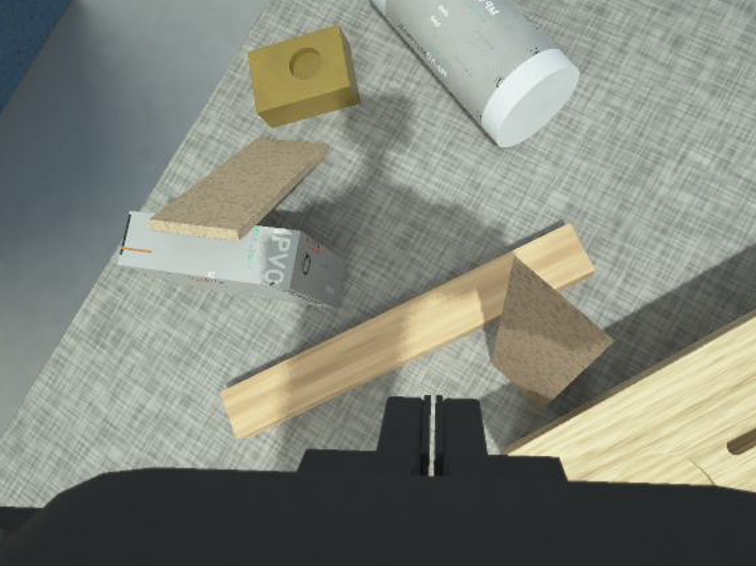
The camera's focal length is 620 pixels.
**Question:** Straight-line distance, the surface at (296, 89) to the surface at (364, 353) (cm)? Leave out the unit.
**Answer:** 18.5

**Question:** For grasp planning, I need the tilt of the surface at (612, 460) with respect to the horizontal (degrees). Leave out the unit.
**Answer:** 0

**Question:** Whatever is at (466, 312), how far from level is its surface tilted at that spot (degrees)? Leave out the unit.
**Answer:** 0

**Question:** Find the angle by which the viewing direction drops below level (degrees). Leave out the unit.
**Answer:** 72

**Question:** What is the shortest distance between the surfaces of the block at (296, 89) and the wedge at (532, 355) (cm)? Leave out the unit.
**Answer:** 19.3

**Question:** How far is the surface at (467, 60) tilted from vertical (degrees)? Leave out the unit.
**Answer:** 54

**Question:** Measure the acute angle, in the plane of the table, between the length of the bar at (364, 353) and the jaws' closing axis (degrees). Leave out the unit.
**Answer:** 26

